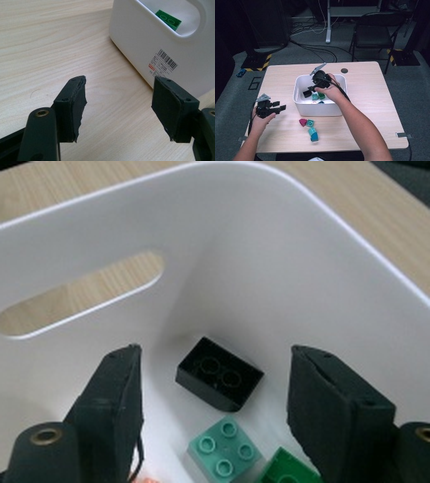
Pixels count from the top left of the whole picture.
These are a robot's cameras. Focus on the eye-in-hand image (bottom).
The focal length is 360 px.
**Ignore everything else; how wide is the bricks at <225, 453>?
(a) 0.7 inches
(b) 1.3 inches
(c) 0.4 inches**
(b)

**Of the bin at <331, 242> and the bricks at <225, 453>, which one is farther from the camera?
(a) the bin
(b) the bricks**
(b)

